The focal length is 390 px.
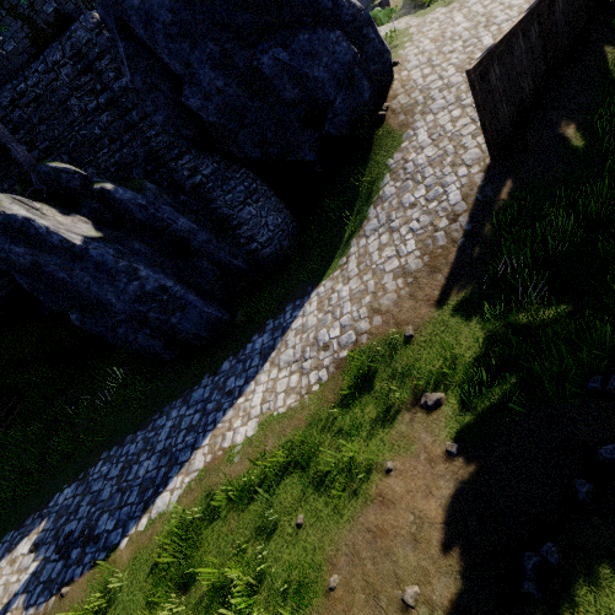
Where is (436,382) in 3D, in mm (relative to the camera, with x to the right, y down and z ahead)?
(2208, 1277, 6561)

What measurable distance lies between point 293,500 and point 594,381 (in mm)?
4843

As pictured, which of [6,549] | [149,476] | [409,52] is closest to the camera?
[149,476]

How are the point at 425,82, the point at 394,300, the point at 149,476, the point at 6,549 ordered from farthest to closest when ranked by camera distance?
1. the point at 425,82
2. the point at 6,549
3. the point at 149,476
4. the point at 394,300

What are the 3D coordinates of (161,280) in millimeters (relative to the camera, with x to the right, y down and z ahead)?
(-3916, -723, 10851)

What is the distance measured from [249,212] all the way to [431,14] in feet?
36.6

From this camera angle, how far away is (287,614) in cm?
507

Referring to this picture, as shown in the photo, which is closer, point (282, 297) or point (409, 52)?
point (282, 297)

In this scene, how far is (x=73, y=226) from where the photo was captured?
10356mm

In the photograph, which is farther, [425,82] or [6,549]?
[425,82]

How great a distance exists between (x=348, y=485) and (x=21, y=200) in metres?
10.0

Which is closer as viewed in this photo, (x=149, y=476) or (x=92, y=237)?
(x=149, y=476)

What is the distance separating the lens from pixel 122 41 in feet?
31.6

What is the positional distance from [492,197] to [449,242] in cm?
130

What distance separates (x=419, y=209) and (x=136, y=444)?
906 centimetres

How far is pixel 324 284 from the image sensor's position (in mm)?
10241

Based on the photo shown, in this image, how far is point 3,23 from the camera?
11501 millimetres

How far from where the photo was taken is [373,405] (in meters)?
6.74

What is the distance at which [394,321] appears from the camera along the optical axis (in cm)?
777

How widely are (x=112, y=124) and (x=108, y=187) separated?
2721 millimetres

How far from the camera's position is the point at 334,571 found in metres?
5.29

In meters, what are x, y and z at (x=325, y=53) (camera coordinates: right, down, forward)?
(0.51, -6.55, 10.22)

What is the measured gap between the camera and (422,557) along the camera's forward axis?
15.8ft
